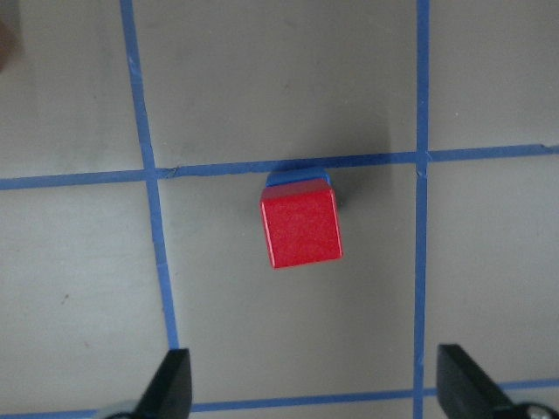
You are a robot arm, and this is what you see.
What lateral offset separates the blue block @ (278, 178) from the gripper's fingertips? Use cm.
That's 1.5 cm to the left.
sideways and vertical correction to aim the gripper at the red block @ (300, 213)? Use cm.
Translate 0.0 cm to the left and 4.6 cm up.
